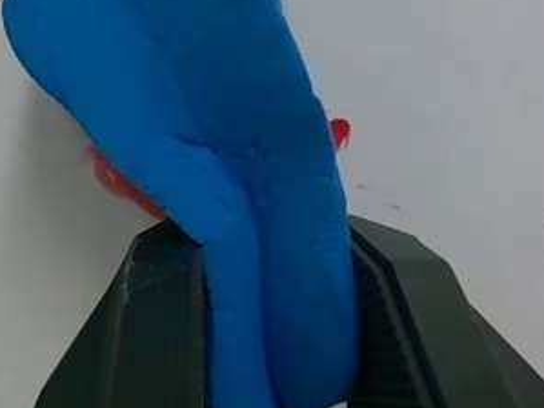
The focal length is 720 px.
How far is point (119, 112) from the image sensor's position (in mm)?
94

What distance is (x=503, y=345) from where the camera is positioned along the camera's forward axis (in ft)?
0.241

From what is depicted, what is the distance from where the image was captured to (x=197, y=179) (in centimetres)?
9.1

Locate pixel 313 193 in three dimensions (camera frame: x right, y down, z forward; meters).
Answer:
(0.005, -0.001, 0.087)

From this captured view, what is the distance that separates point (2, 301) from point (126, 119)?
1.98 inches

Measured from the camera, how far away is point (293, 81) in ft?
0.298

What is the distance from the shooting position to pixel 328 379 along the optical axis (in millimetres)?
83

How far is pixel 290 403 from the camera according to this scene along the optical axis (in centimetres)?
8.5

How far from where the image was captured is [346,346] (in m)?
0.082

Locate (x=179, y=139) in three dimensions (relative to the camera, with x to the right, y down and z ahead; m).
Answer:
(-0.012, -0.008, 0.093)

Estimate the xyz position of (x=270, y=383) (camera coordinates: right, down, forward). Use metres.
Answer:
(0.000, 0.021, 0.086)

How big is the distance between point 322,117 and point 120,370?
0.042 m

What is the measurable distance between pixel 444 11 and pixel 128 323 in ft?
0.254

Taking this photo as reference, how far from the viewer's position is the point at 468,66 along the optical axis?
0.393 feet

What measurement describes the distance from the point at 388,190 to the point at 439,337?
1.98 inches

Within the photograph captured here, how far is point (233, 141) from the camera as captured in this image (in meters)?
0.091

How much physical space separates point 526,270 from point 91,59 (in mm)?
78

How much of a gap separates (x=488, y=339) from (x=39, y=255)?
0.079 metres
